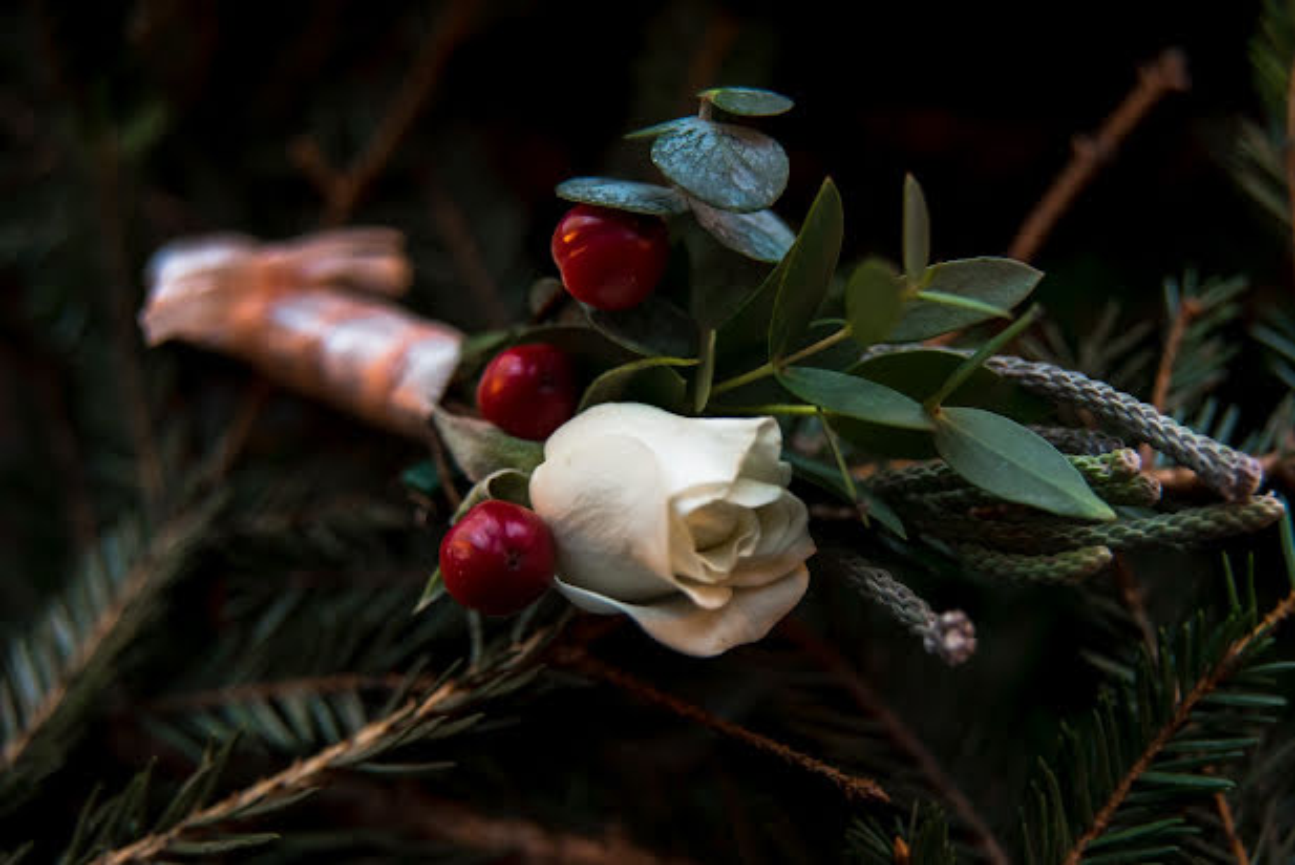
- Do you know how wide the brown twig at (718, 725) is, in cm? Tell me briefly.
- For the brown twig at (718, 725), the width is 0.2 cm.
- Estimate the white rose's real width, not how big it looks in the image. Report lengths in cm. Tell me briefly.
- The white rose has a width of 3.9 cm.
